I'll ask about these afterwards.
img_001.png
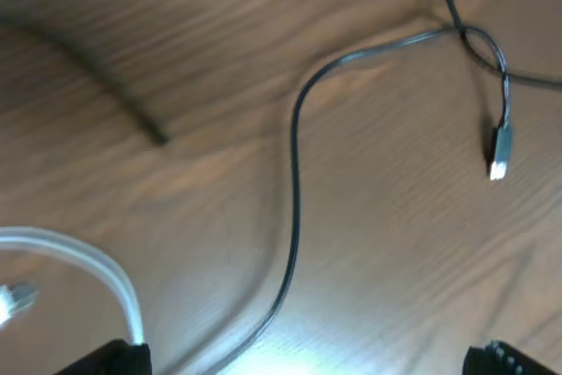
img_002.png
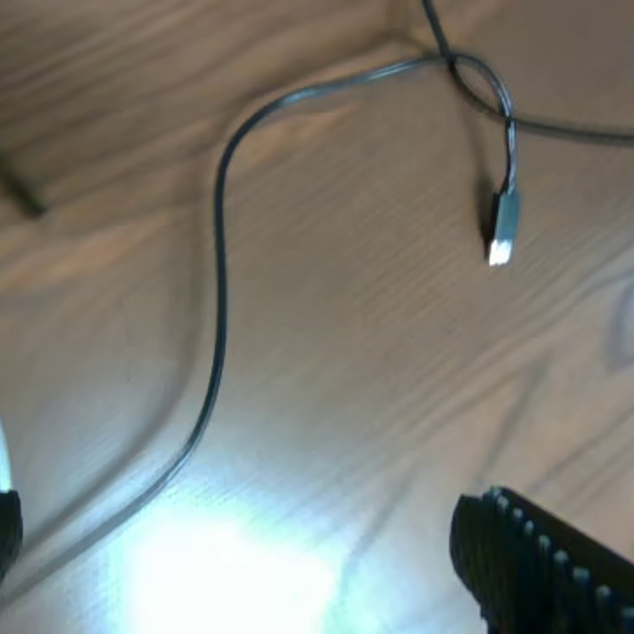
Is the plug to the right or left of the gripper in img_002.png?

Right.

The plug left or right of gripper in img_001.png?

Right.

